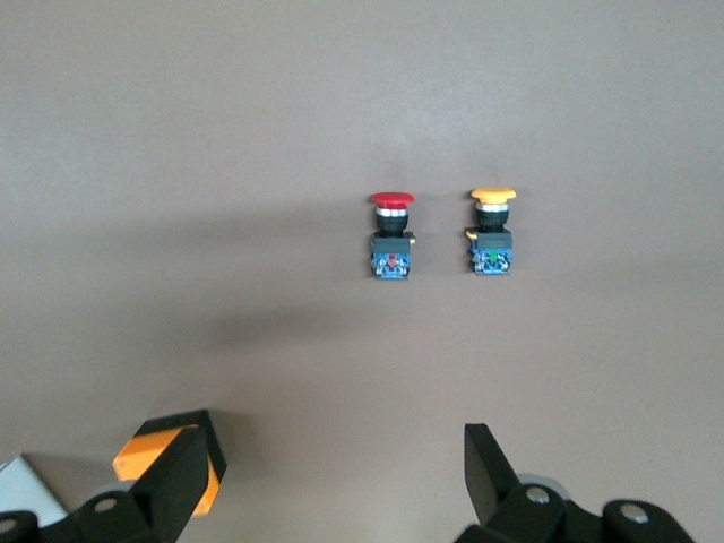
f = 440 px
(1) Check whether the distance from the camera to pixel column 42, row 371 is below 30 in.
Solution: Yes.
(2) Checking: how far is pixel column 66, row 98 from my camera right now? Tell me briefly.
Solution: Estimated at 15.0 in.
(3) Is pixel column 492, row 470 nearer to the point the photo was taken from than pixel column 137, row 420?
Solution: Yes.
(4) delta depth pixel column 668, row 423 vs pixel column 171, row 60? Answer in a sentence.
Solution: Pixel column 668, row 423 sits 4.0 in further back.
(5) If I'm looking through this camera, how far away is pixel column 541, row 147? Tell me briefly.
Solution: Looks like 15.7 in.
